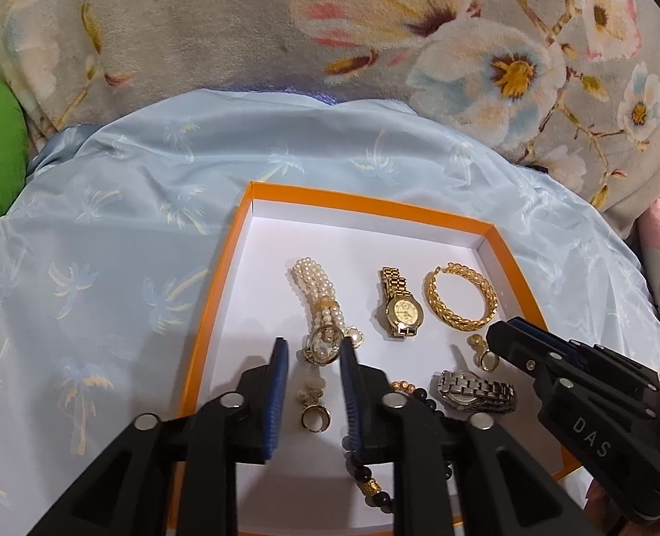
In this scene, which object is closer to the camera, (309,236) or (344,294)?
(344,294)

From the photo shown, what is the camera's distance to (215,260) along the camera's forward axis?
180 mm

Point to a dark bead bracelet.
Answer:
(374, 484)

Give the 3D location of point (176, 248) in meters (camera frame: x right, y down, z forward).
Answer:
(-0.105, -0.013, 0.179)

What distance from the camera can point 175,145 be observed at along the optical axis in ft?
0.735

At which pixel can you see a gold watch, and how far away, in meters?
[400, 306], 0.167 meters

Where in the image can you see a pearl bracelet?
(313, 289)

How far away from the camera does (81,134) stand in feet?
0.757

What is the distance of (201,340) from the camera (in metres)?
0.114

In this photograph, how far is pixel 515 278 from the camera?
0.625ft

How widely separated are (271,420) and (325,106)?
233 millimetres

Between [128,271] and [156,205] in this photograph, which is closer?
[128,271]

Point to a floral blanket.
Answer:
[219, 26]

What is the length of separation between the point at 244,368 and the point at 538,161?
494 mm

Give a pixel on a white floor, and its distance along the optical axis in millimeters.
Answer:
(351, 233), 219 millimeters

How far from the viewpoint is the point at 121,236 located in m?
0.171

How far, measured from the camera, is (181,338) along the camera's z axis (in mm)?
138

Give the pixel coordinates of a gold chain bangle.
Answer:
[462,296]

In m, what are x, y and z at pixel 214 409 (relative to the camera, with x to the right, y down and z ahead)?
(-0.031, 0.039, 0.068)

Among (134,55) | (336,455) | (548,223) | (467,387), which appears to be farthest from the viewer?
(548,223)

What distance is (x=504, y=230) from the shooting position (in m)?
0.248

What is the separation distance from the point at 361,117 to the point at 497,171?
156 millimetres

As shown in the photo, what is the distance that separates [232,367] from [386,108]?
0.797 feet
